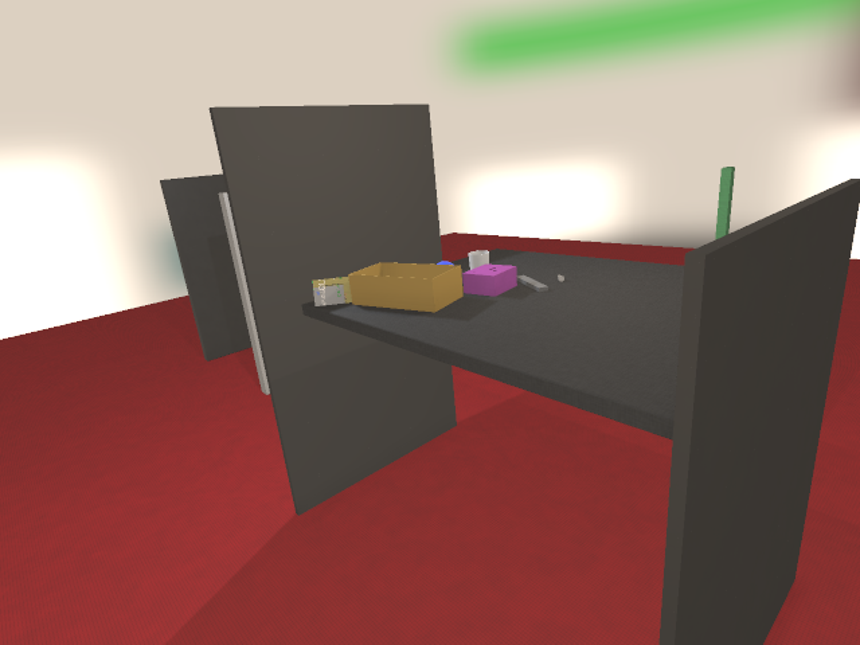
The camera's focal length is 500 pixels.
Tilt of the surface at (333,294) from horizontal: 69°
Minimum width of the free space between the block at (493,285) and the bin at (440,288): 2 centimetres
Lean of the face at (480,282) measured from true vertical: 1°
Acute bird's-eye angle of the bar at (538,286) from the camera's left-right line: 76°
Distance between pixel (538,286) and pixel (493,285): 11 centimetres
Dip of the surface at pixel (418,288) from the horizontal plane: 90°
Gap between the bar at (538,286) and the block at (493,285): 2 centimetres
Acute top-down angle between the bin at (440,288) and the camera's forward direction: 56°
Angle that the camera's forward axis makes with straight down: 72°
